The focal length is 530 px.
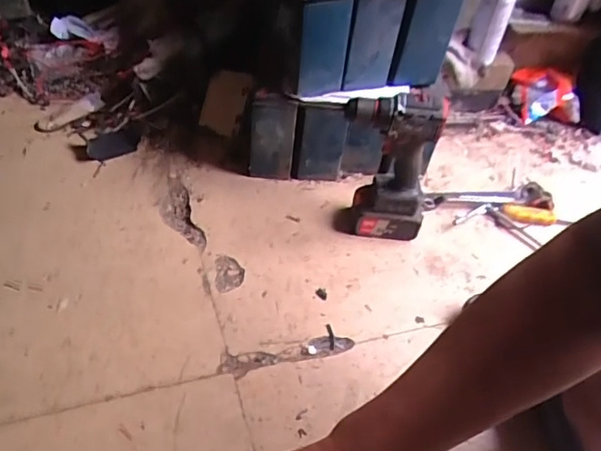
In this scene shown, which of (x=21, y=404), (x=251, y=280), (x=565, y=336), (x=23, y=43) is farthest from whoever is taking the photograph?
(x=23, y=43)

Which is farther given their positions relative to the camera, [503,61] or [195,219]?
[503,61]

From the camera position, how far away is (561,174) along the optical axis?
3.640ft

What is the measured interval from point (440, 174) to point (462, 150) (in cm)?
9.4

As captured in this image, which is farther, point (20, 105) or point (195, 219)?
point (20, 105)

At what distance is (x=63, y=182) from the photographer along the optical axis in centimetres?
94.5

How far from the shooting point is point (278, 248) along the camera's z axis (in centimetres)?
89.3

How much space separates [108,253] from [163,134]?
0.997 ft

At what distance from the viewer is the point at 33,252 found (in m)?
0.796

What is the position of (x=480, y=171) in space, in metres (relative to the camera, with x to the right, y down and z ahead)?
(0.350, -0.102, 1.092)

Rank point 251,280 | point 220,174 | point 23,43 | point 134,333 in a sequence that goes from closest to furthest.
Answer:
point 134,333
point 251,280
point 220,174
point 23,43

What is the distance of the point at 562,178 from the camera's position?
42.90 inches

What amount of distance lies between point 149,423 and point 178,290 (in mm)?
206

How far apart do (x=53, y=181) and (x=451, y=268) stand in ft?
2.371

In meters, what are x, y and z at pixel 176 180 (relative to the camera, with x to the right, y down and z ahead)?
(-0.237, -0.083, 0.980)

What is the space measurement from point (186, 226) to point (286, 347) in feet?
0.957

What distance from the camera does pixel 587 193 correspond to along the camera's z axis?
107.9 cm

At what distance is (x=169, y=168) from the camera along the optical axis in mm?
987

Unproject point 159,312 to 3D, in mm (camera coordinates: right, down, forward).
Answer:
(-210, 130, 753)

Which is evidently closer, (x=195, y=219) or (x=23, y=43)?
(x=195, y=219)

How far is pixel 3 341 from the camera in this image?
0.690 metres

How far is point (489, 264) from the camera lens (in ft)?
3.005

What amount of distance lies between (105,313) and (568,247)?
60.1 centimetres
